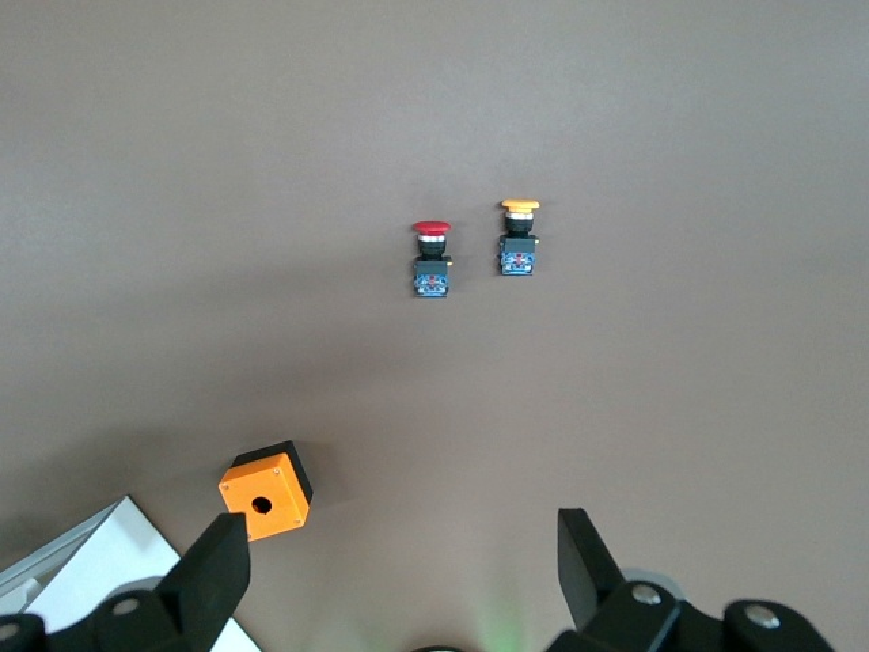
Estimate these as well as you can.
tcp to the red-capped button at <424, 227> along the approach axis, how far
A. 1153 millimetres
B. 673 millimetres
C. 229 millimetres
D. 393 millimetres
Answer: D
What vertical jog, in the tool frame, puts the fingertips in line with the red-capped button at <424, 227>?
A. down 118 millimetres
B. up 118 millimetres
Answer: B
